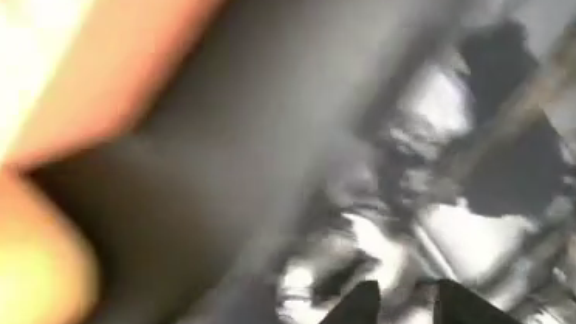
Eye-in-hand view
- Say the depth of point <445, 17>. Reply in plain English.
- Close to 165 millimetres.
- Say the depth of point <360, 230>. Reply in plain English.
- Close to 167 millimetres.
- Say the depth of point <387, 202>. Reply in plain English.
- Close to 180 millimetres.
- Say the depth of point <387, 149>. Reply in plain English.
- Close to 178 millimetres.
